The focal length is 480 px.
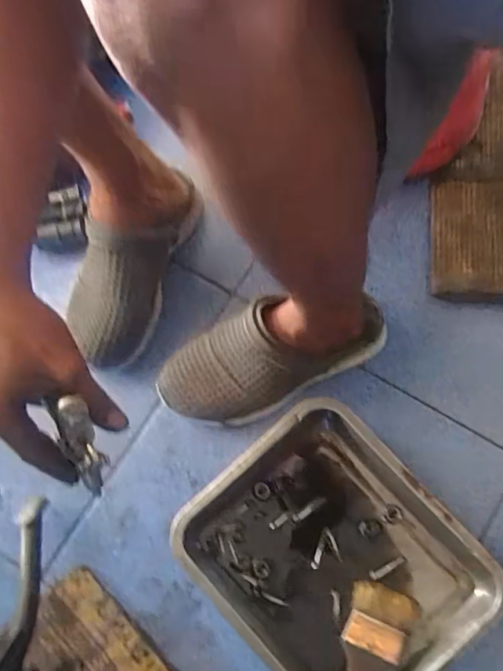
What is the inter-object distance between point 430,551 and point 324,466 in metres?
0.153

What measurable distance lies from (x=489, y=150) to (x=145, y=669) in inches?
29.60

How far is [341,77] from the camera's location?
24.3 cm

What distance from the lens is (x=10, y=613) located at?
1.728 ft

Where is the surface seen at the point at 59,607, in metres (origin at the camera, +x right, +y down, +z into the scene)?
(-0.211, 0.303, 0.511)

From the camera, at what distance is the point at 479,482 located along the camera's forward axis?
0.500 meters

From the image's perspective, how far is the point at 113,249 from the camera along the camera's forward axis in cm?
59.9

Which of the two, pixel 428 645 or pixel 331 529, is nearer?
pixel 428 645

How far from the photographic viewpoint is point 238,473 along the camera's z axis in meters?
0.509

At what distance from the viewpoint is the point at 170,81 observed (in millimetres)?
215

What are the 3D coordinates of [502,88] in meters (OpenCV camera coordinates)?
(0.338, -0.308, 0.699)

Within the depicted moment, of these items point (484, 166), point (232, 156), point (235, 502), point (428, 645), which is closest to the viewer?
point (232, 156)

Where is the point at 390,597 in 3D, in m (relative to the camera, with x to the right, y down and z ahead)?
(0.143, 0.271, 0.434)

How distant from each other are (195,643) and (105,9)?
0.510 metres

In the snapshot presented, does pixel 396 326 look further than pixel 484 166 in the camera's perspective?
No

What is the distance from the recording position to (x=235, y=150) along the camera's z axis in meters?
0.235

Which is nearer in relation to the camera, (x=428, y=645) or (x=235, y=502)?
(x=428, y=645)

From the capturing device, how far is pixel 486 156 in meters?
0.665

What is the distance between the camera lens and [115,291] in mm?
598

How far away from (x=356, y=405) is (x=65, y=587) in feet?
1.271

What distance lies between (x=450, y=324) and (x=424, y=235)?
12.0 cm

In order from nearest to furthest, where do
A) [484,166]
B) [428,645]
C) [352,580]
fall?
1. [428,645]
2. [352,580]
3. [484,166]

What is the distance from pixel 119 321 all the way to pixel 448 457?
1.333 ft
